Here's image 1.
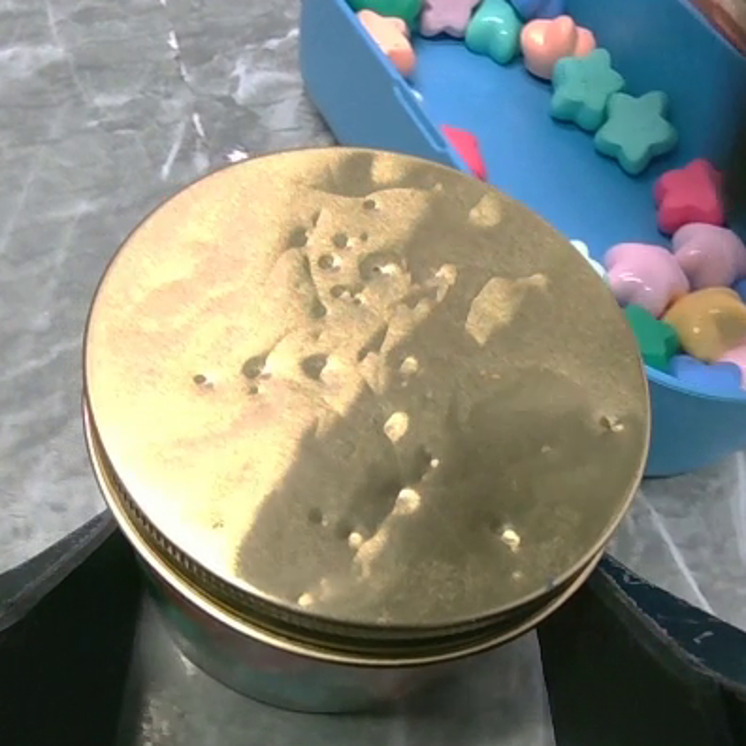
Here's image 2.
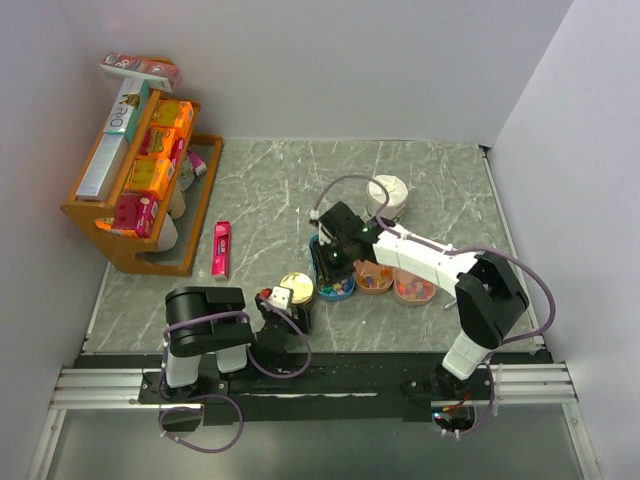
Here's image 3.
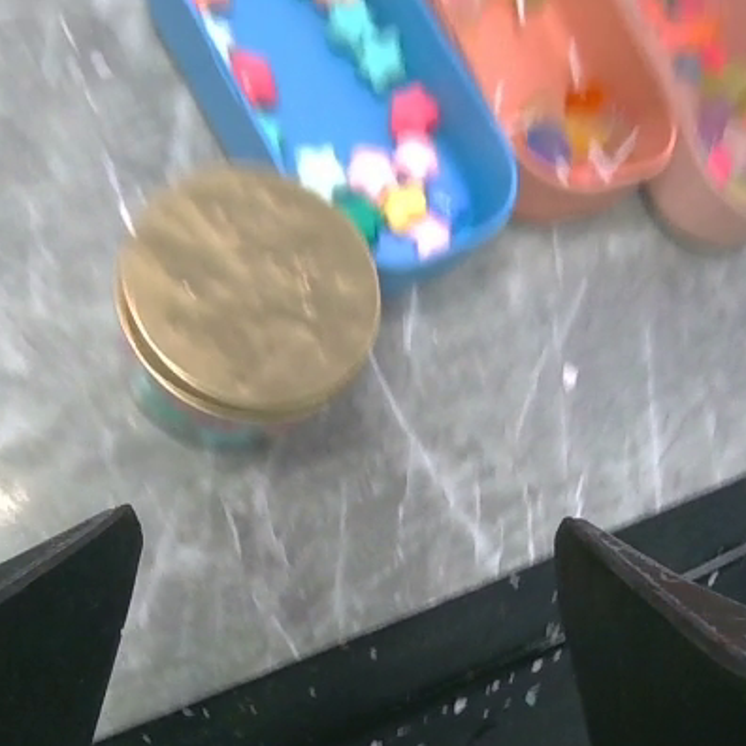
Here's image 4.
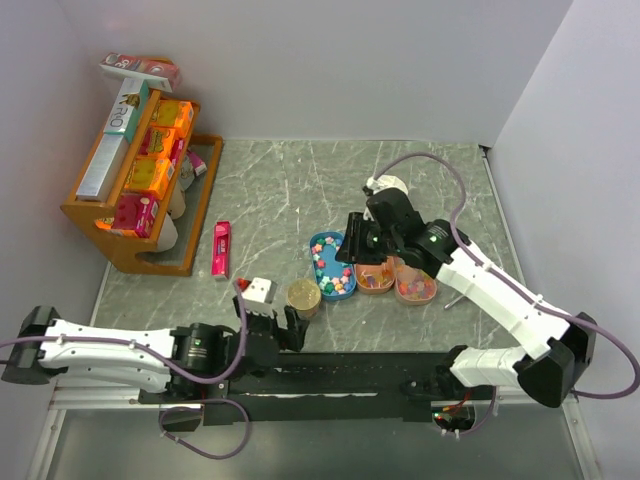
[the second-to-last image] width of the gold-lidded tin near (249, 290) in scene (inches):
3.3
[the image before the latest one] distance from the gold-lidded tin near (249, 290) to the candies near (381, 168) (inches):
4.7
